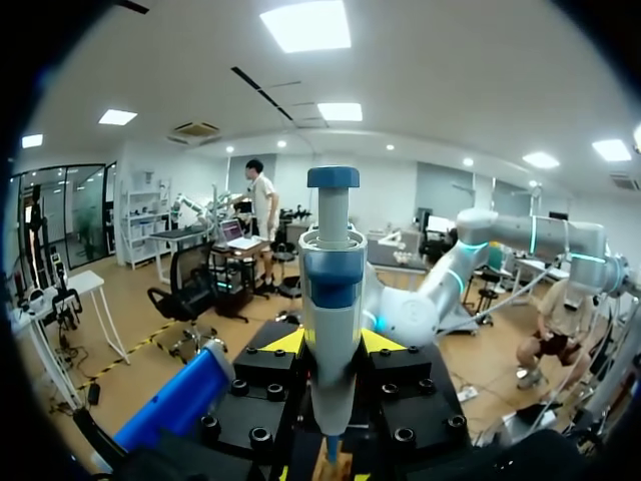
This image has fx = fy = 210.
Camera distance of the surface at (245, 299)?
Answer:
about 8.2 feet
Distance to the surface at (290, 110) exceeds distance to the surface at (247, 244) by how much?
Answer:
about 1.8 feet
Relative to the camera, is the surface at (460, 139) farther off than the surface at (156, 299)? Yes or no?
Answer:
yes
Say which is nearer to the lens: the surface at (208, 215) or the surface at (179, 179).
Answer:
the surface at (208, 215)
